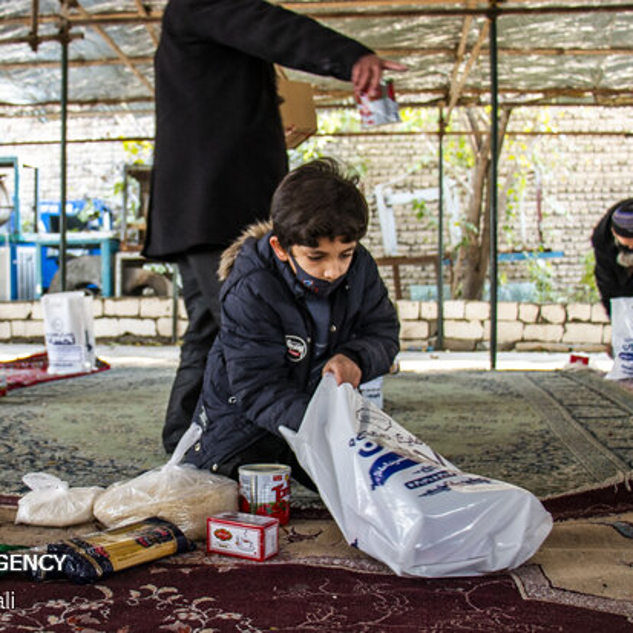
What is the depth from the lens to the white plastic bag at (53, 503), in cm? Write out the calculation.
Edge pixels: (18, 499), (95, 499)
Real span across the view ≈ 18.0 cm
Apparent span = 95 - 18 = 77 px
Focal length ≈ 780 px
Distance from the camera = focal length · real span / apparent span = 780 · 18.0 / 77 = 182.3 cm
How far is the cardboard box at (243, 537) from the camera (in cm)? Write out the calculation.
Edge pixels: (206, 530), (279, 542)
Real span across the view ≈ 14.9 cm
Apparent span = √((279 - 206)² + (542 - 530)²) = 74 px
Distance from the camera = focal length · real span / apparent span = 780 · 14.9 / 74 = 157.1 cm
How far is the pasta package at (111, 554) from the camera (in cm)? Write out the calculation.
Edge pixels: (33, 575), (185, 534)
Real span across the view ≈ 30.1 cm
Apparent span = √((185 - 33)² + (575 - 534)²) = 157 px
Distance from the camera = focal length · real span / apparent span = 780 · 30.1 / 157 = 149.5 cm
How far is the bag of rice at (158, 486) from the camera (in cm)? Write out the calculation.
Edge pixels: (93, 516), (201, 435)
Real span across the view ≈ 30.7 cm
Apparent span = √((201 - 93)² + (516 - 435)²) = 135 px
Distance from the camera = focal length · real span / apparent span = 780 · 30.7 / 135 = 177.4 cm
